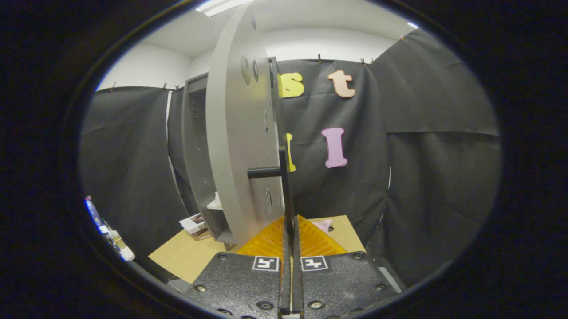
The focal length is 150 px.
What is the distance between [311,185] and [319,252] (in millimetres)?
347

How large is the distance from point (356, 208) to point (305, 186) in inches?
7.65

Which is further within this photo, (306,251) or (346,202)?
(346,202)

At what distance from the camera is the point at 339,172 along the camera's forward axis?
40.2 centimetres

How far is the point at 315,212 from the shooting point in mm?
431

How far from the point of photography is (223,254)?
0.06 metres

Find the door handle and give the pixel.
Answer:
(284, 177)

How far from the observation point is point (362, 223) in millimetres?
418

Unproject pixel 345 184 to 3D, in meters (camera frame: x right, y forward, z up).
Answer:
(0.168, 0.407, -0.067)

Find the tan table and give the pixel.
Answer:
(186, 257)

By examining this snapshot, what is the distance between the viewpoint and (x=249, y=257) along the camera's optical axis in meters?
0.06

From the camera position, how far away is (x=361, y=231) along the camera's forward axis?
423 millimetres

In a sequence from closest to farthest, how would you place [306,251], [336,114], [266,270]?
[266,270], [306,251], [336,114]

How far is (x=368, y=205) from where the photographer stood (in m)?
0.40

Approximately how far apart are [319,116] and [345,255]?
38.7 centimetres

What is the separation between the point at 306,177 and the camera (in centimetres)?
41.2

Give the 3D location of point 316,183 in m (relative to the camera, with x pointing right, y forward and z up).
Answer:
(0.081, 0.414, -0.061)

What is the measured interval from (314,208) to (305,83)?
437 millimetres

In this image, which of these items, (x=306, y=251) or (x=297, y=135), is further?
(x=297, y=135)
